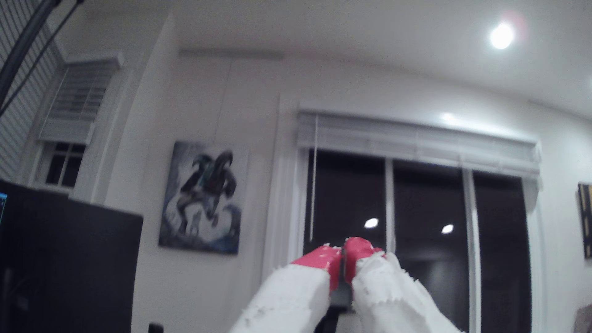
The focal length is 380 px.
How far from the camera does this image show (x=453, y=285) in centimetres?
172.9

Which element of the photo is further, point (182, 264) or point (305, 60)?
point (305, 60)

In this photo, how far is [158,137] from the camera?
1.866 m

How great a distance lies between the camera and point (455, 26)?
5.449 ft

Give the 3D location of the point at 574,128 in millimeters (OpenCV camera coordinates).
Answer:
(1899, -328, 2069)

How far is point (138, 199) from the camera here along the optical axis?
5.719 ft

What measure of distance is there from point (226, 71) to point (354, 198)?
38.94 inches

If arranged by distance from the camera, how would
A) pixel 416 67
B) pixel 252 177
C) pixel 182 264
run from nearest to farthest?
pixel 182 264, pixel 252 177, pixel 416 67

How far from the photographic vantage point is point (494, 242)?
1810 millimetres

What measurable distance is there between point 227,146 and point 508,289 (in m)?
1.680

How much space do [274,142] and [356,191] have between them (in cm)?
47.4

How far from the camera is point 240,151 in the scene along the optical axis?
185.8 cm

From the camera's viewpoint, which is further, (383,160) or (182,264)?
(383,160)

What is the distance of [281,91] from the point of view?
2001 millimetres

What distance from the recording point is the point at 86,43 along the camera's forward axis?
1.691 metres

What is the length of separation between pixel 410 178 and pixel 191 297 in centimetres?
124.0

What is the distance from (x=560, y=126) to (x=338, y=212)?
169.3 centimetres

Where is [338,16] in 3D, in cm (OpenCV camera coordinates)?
(13.4, -79.2, 176.2)

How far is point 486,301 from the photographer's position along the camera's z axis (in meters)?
1.690

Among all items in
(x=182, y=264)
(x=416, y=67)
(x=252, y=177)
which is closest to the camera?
(x=182, y=264)

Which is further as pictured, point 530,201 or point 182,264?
point 530,201

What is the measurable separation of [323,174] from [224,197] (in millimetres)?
499

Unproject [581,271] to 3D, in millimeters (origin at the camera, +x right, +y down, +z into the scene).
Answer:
(1709, 616, 1700)
